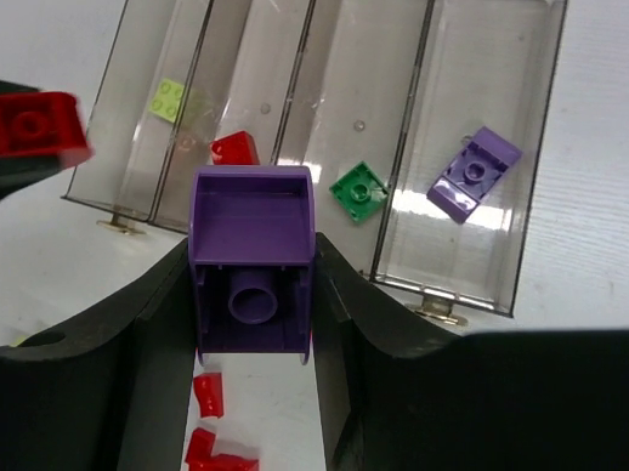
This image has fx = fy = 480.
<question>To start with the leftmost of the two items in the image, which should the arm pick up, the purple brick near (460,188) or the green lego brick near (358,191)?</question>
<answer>the green lego brick</answer>
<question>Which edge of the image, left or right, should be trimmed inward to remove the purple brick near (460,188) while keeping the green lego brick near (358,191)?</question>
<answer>right</answer>
